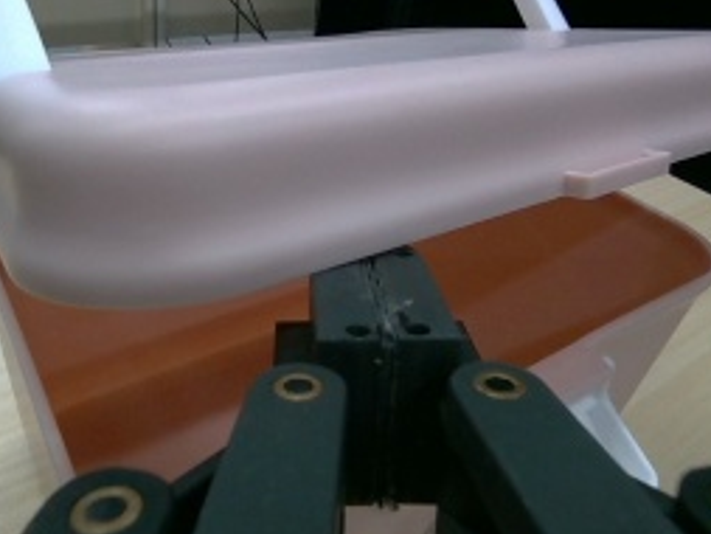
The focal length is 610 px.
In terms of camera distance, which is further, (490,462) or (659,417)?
(659,417)

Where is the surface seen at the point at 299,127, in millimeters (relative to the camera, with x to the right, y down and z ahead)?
(-8, -19, 83)

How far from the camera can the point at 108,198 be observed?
0.074 meters

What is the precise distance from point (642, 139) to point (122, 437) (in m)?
0.222

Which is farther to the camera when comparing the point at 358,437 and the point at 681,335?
the point at 681,335

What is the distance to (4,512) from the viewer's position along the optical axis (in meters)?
0.227

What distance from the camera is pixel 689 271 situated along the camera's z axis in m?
0.220

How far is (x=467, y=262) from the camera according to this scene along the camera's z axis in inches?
10.94

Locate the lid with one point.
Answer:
[349, 147]

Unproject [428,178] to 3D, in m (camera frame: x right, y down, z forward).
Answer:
(0.012, -0.014, 0.100)

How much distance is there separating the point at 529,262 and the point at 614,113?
0.448ft

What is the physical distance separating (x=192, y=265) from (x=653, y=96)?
0.385ft

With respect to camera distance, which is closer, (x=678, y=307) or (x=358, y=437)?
(x=358, y=437)

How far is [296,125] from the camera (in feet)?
0.272

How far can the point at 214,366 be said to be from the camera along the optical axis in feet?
0.965

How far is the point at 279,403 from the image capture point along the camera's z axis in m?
0.068

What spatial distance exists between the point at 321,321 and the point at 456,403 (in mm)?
21

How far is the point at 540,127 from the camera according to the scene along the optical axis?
117 mm
